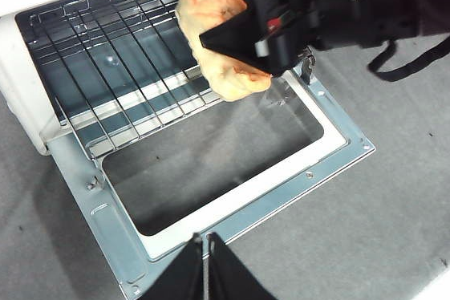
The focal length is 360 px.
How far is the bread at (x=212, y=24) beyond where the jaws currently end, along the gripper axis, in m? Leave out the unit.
0.219
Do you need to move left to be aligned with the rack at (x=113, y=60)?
Yes.
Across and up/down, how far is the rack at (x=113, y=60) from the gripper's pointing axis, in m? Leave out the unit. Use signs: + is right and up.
(-0.102, 0.031)
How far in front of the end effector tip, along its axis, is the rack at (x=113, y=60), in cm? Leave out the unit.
29.7
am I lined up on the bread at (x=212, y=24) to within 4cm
No.
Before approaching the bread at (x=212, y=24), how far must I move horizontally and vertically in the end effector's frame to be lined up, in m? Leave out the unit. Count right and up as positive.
(0.006, 0.069)
